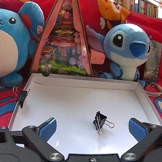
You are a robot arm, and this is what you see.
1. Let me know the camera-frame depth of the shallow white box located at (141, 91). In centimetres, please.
That's 32.8 cm.
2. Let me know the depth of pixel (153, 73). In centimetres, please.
That's 43.0 cm.
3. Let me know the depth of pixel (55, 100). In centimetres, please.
That's 29.2 cm.
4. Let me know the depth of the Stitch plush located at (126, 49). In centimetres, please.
That's 30.2 cm.
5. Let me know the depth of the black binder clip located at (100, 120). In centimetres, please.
That's 22.8 cm.
